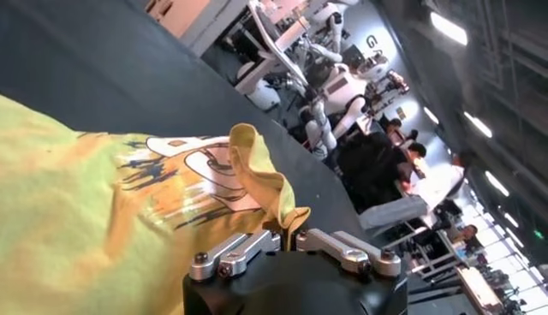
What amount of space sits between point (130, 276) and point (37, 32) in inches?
10.20

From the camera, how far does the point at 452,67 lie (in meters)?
6.175

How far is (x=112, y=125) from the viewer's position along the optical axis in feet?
0.953

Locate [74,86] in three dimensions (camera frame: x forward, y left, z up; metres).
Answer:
(0.279, 0.200, 0.072)

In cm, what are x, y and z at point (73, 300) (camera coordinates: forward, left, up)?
(17.7, 12.8, -9.0)

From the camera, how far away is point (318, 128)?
2129 millimetres

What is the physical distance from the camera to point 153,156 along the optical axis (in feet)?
0.990

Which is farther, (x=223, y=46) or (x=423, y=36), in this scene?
(x=423, y=36)

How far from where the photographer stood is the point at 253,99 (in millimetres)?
2996

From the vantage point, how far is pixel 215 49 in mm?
3157

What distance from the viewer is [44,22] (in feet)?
0.962

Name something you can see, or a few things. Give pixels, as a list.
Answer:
- white printed graphic [201,168]
- T-shirt [262,185]

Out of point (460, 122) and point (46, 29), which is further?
point (460, 122)

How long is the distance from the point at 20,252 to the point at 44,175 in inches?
2.12

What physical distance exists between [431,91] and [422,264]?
4156 mm

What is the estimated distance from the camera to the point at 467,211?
5301 mm

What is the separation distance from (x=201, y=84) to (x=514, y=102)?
6.396 meters

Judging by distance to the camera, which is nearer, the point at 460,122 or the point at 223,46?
the point at 223,46
